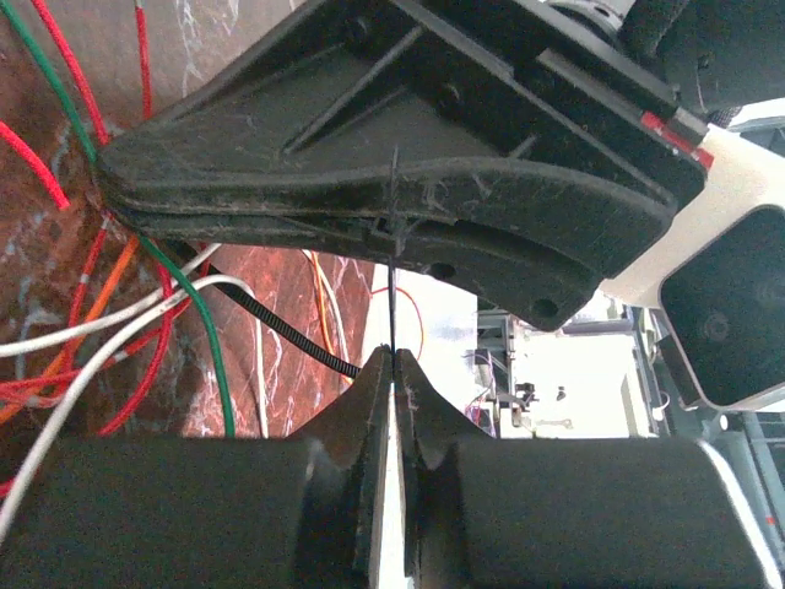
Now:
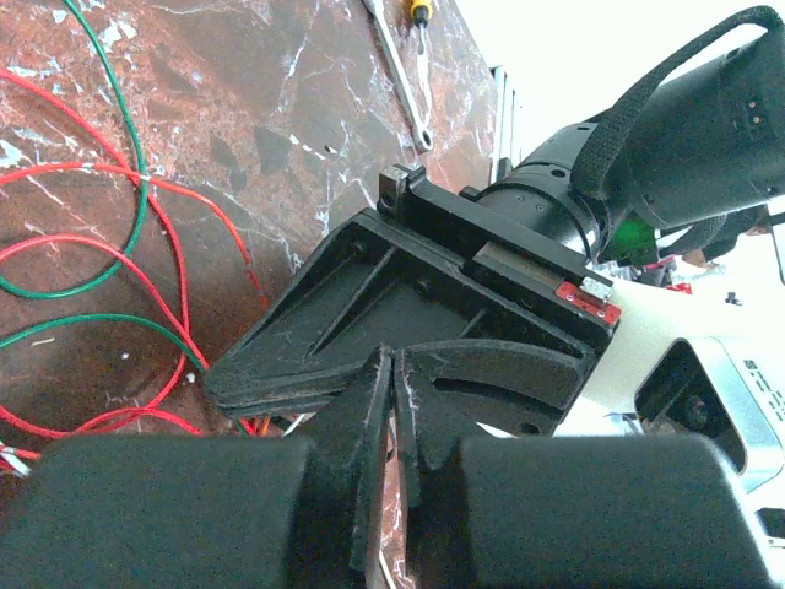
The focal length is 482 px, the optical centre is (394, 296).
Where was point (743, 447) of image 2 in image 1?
out of view
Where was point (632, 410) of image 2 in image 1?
[662, 282]
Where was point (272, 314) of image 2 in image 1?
moved
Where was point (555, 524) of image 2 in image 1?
on the gripper
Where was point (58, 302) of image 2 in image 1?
out of view
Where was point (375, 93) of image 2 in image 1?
out of view
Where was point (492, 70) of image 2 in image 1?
out of view
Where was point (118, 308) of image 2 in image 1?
out of view
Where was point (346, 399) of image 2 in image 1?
moved
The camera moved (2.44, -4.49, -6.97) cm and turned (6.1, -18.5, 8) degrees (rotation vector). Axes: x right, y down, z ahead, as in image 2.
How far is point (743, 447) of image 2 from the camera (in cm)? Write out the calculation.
Same point in image 1: out of view, so can't triangulate
Depth ≈ 12.4 cm
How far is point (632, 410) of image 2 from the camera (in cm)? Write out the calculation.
Same point in image 1: (662, 282)
Lens distortion: small
Corrected for the turn = (662, 282) rotated by (-6.1, 18.5, -8) degrees = (917, 276)
Shift in x = 917 - 632 = 285 px
Pixels from centre = 917 - 394 = 523 px
Depth = (focal length × move right - pixels from centre × move ahead) / shift = (482 × 2.44 - 523 × (-6.97)) / 285 = (1176.08 - (-3645.31)) / 285 = 4821.39 / 285 = 16.9 cm
